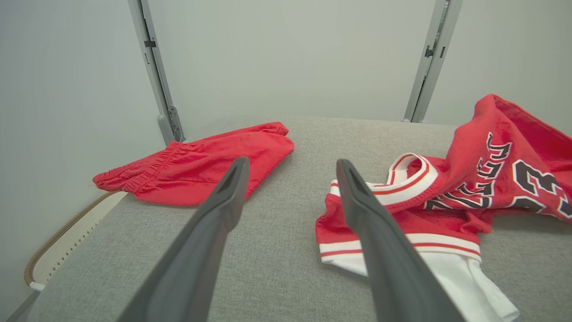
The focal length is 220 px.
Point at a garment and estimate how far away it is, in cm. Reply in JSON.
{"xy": [173, 178], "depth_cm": 29.5}
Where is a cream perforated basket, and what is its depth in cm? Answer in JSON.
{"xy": [48, 258], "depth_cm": 41.9}
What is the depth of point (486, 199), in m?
0.22
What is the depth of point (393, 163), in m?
0.34
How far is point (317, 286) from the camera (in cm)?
19.6
